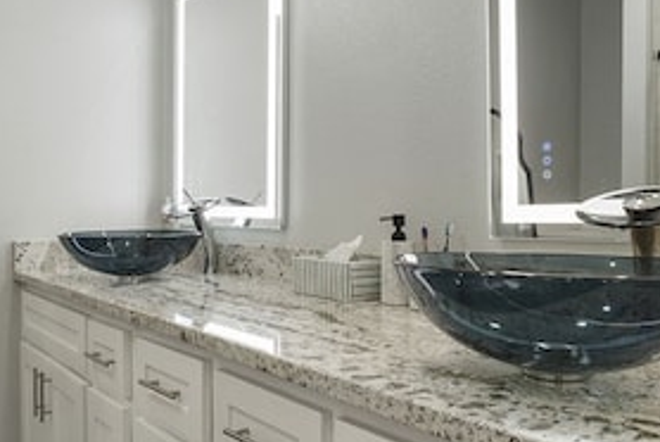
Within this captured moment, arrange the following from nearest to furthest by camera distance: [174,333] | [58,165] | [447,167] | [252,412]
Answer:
[252,412]
[174,333]
[447,167]
[58,165]

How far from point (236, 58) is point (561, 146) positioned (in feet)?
4.12

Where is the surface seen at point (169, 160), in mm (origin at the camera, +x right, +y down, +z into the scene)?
(-649, -245, 2578)

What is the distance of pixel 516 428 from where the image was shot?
625 mm

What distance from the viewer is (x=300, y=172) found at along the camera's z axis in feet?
6.30

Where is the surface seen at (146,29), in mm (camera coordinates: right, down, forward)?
(-732, -759, 2526)

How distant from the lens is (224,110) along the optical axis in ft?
7.38

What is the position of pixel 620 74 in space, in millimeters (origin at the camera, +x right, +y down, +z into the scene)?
(550, -278, 1228)

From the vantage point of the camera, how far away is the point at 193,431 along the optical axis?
3.84 ft

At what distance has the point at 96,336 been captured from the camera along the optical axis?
1.58 meters

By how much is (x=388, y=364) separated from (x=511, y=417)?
253 mm

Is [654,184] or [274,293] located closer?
[654,184]

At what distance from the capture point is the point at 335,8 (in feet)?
5.85

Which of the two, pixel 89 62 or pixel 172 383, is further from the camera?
pixel 89 62

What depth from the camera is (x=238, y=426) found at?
3.45 feet

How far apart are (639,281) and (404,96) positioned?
101 cm

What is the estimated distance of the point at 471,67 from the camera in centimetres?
143

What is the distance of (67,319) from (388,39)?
115cm

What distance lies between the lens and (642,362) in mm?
700

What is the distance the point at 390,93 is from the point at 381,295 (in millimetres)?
508

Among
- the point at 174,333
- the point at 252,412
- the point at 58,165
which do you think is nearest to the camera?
the point at 252,412

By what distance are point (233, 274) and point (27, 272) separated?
688 mm

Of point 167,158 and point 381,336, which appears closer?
point 381,336
